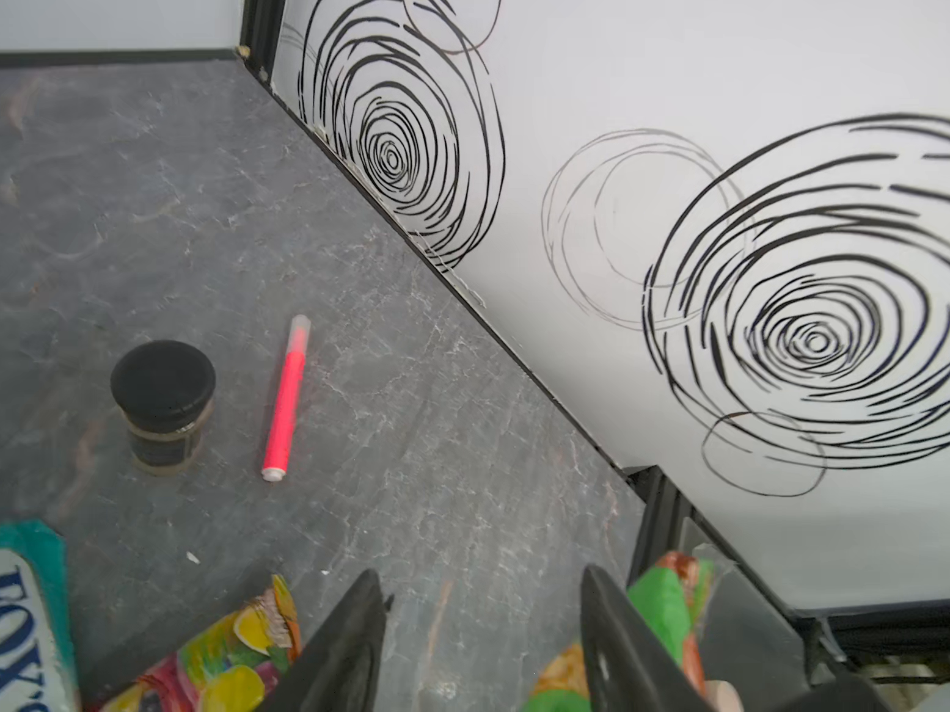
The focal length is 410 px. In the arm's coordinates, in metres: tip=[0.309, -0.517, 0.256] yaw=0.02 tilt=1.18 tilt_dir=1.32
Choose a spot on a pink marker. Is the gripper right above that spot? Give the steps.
Pink marker: at (275, 469)
Going straight down, the gripper lands at: (285, 641)
Gap right in the picture ≈ -0.027 m
Gap up in the picture ≈ 0.097 m
Picture right, in the arm's axes = (cos(yaw), sin(yaw)) = (cos(0.02), sin(0.02)) = (1.000, 0.020)
Picture up, in the arm's axes = (-sin(yaw), cos(yaw)) = (-0.020, 1.000)
Move = gap right * picture right + gap up * picture up = -0.027 * (1.000, 0.020) + 0.097 * (-0.020, 1.000) = (-0.029, 0.096) m
Target = tip + move = (0.309, -0.517) + (-0.029, 0.096) = (0.280, -0.421) m
Distance to move = sqrt((-0.029)^2 + 0.096^2) = 0.100 m
Lined up (within 0.02 m)? 0.100 >= 0.02, so no
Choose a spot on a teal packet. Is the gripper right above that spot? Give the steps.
Teal packet: at (2, 654)
Going straight down, the gripper lands at: (285, 641)
Gap right in the picture ≈ -0.115 m
Gap up in the picture ≈ -0.007 m
Picture right, in the arm's axes = (cos(yaw), sin(yaw)) = (cos(0.02), sin(0.02)) = (1.000, 0.020)
Picture up, in the arm's axes = (-sin(yaw), cos(yaw)) = (-0.020, 1.000)
Move = gap right * picture right + gap up * picture up = -0.115 * (1.000, 0.020) + (-0.007) * (-0.020, 1.000) = (-0.115, -0.009) m
Target = tip + move = (0.309, -0.517) + (-0.115, -0.009) = (0.194, -0.526) m
Distance to move = sqrt((-0.115)^2 + (-0.009)^2) = 0.115 m
Lined up (within 0.02 m)? 0.115 >= 0.02, so no
